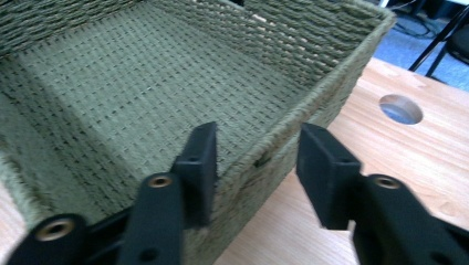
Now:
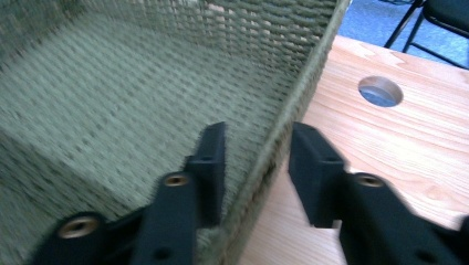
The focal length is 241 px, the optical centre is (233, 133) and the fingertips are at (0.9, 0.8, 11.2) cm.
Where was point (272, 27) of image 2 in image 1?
[308, 44]
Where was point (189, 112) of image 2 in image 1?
[212, 107]
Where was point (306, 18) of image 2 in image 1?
[342, 41]
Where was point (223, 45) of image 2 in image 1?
[259, 55]
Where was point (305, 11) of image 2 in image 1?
[342, 34]
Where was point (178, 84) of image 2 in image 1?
[208, 81]
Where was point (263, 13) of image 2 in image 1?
[302, 30]
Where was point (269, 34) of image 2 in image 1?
[303, 51]
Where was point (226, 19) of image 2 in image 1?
[266, 30]
